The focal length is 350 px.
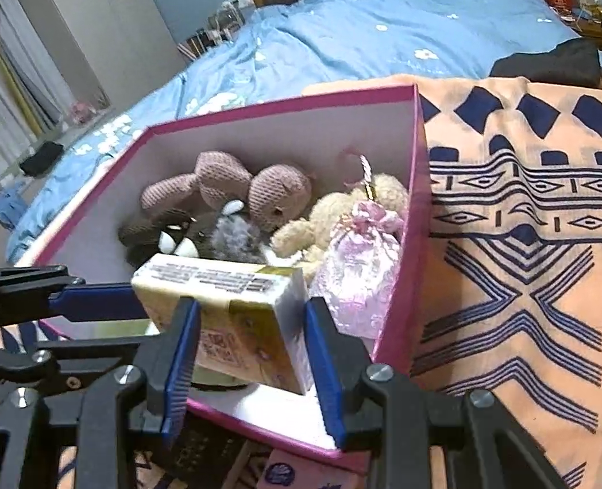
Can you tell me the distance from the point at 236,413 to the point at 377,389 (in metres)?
0.18

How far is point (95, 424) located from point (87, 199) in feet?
0.99

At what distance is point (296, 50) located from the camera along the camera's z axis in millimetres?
1020

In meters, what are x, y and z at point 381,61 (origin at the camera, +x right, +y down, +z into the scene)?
(0.211, -0.441, 0.770)

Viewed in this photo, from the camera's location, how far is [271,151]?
1.071ft

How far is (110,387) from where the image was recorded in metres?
0.07

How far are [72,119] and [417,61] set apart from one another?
245.4 cm

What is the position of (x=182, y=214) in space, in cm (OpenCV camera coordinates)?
(-10.3, -2.6, 29.5)

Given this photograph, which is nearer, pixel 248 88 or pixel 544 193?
pixel 544 193

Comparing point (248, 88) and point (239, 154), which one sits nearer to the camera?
point (239, 154)

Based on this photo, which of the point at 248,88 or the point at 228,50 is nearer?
the point at 248,88

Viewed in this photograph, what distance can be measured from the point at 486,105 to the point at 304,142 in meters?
0.21

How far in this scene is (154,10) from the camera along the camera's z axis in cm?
220.1

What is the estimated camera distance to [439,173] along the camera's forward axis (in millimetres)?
312

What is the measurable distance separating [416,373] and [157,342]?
0.17 m

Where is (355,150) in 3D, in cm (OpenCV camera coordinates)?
(4.8, -7.9, 29.2)

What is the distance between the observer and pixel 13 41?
1.57 meters

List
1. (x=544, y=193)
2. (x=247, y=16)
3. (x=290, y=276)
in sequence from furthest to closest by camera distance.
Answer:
(x=247, y=16)
(x=544, y=193)
(x=290, y=276)

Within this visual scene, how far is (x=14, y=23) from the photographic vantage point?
1518mm

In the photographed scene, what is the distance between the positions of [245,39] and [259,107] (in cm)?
134.2

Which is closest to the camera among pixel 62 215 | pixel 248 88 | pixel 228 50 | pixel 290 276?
pixel 290 276

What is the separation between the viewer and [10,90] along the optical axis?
1.66 m

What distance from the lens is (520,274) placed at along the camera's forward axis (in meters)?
0.21
